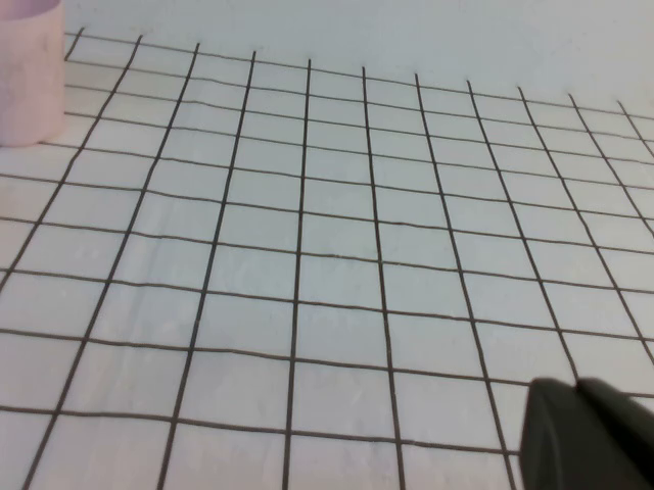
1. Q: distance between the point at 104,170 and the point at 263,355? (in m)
Approximately 0.157 m
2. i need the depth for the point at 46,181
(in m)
Approximately 0.345 m
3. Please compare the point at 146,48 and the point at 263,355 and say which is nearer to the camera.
The point at 263,355
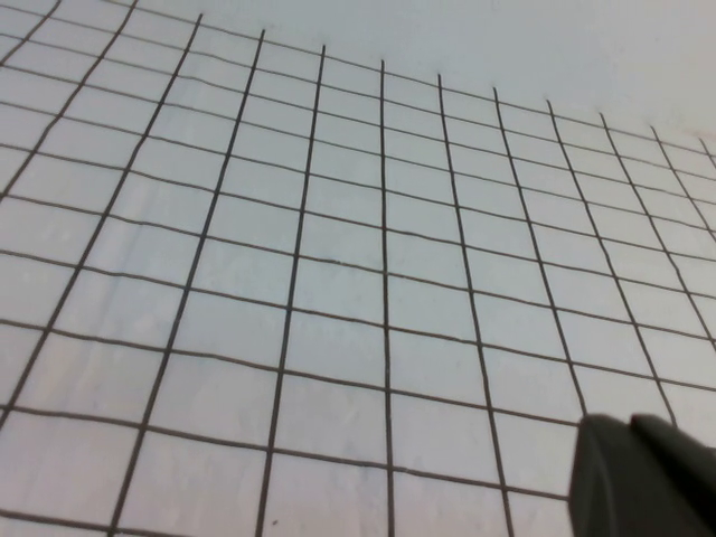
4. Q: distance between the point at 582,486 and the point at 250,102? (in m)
Approximately 0.352 m
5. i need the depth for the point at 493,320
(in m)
Approximately 0.335 m
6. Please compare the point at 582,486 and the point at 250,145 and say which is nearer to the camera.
The point at 582,486
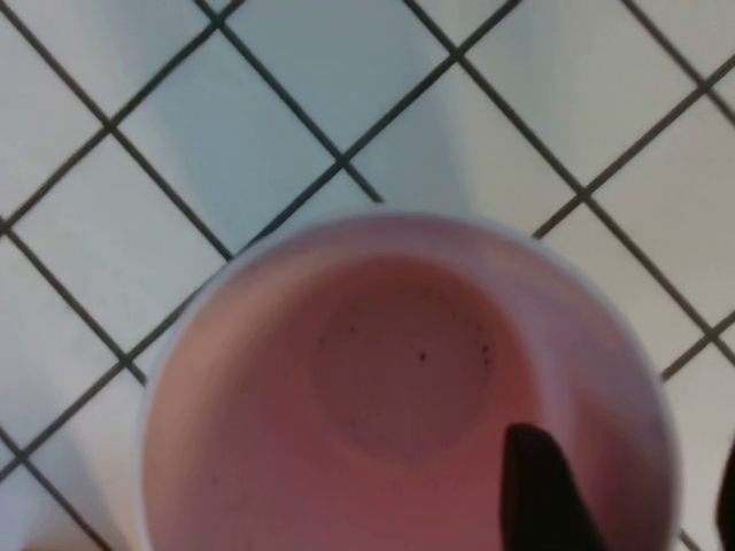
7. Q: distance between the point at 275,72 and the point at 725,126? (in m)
Approximately 0.119 m
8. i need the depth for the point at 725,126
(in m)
Approximately 0.183 m
